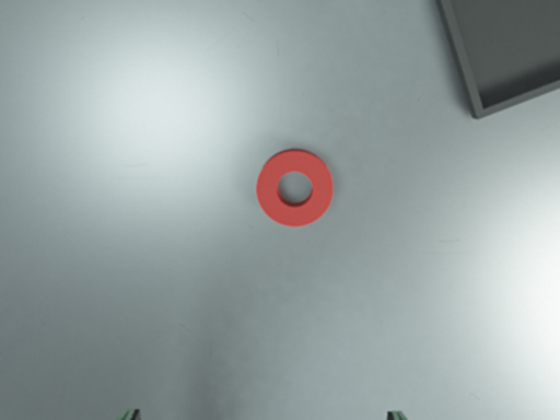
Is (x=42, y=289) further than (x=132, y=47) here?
Yes

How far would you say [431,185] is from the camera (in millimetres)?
466

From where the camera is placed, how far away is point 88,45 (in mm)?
450

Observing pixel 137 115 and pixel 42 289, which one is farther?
pixel 42 289

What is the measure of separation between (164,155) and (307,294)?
18.9cm

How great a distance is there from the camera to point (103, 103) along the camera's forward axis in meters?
0.46

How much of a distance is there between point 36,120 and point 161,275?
18.2cm

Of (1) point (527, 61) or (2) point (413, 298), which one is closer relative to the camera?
(1) point (527, 61)

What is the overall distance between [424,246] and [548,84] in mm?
172

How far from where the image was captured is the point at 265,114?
1.502 feet

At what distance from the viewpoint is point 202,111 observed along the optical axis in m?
0.46

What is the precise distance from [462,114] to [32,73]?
0.38m

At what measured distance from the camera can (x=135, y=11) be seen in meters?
0.44

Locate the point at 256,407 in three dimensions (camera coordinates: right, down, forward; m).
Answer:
(-0.024, 0.204, 0.533)

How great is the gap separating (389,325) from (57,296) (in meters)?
0.33

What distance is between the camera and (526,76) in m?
0.44

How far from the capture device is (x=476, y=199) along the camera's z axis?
46.8cm

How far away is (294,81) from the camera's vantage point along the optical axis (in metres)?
0.45

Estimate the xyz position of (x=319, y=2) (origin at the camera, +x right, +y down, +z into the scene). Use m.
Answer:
(0.033, -0.174, 0.432)

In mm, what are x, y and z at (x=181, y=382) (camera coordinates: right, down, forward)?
(-102, 177, 530)

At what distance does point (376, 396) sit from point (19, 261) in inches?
14.98
